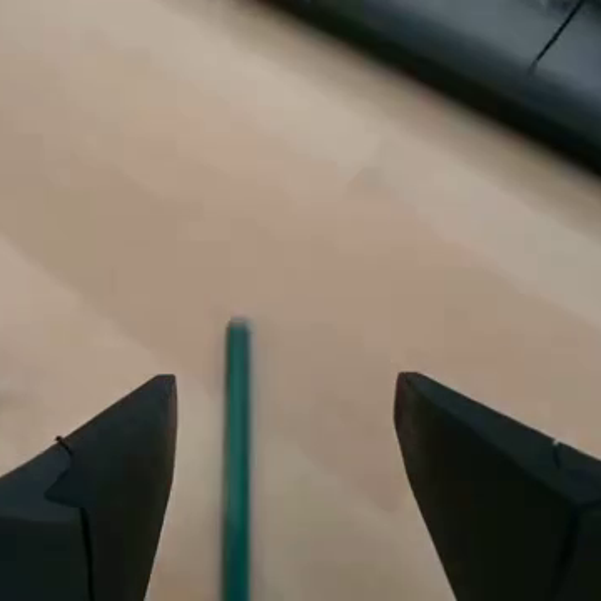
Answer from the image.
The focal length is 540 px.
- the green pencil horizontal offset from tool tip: left: 0.4 inches
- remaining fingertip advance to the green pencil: 1.6 inches
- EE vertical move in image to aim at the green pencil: down
